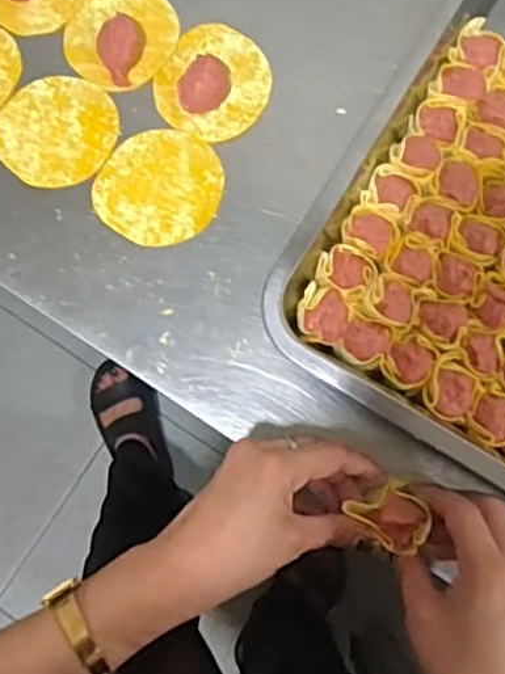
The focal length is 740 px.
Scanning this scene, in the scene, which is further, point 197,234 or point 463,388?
point 197,234

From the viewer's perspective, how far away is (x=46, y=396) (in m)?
1.31

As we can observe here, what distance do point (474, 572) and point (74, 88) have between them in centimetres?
40.4

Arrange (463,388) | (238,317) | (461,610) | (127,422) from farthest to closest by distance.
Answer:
(127,422) → (238,317) → (463,388) → (461,610)

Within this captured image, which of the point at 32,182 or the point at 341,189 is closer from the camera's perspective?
the point at 341,189

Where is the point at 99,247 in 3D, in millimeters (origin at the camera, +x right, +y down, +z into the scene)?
(-104, -61, 497)

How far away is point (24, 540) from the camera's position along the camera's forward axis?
1227 millimetres

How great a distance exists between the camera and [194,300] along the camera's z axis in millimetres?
487

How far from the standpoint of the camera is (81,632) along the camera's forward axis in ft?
1.21

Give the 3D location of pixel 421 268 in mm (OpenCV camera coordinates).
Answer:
(105, -43, 450)

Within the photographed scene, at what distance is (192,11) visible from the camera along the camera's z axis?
1.701 ft

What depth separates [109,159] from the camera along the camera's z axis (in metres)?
0.50

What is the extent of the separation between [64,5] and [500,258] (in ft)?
1.17

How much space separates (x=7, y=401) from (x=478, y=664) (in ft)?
3.62

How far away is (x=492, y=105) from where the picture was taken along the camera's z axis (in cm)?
45.5

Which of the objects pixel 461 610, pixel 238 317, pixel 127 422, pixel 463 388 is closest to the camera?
pixel 461 610

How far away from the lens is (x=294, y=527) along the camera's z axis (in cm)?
41.7

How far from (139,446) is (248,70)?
0.80 m

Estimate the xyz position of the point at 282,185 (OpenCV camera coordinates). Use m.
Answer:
(0.021, -0.103, 0.494)

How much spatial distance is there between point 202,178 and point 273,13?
0.451 feet

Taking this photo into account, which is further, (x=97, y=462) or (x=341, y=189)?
(x=97, y=462)

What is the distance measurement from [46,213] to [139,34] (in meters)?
0.14

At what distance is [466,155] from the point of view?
455 mm
